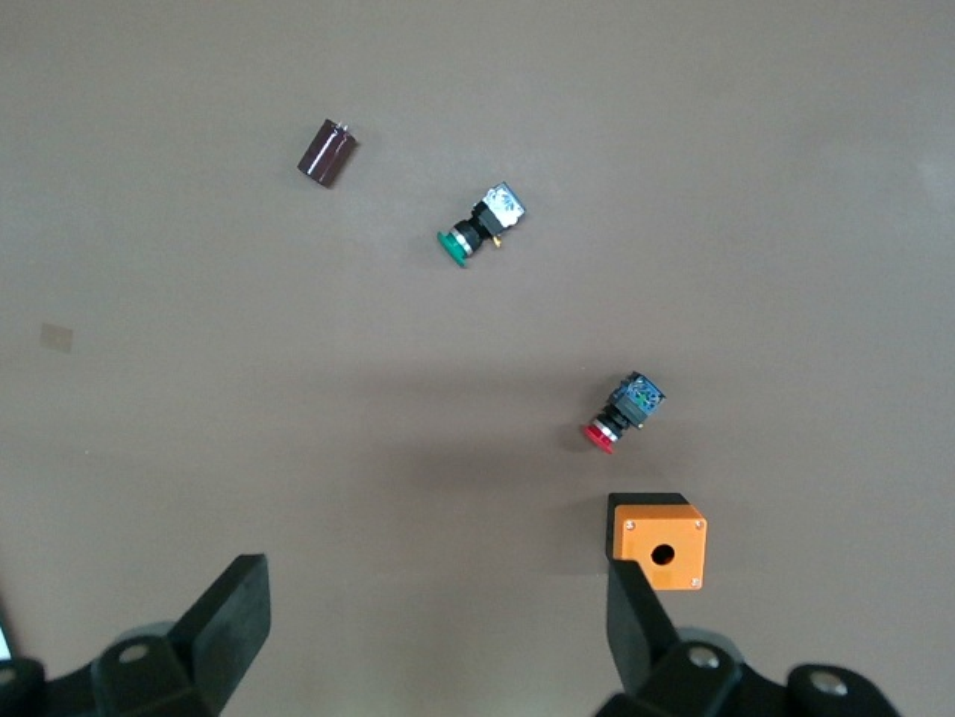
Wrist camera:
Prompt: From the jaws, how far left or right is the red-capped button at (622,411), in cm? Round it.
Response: 15cm right

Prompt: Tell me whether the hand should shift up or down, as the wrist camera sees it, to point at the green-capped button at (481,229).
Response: Up

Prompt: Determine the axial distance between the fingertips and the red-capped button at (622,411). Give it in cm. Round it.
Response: 38cm

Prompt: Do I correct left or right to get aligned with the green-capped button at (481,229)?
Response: Right

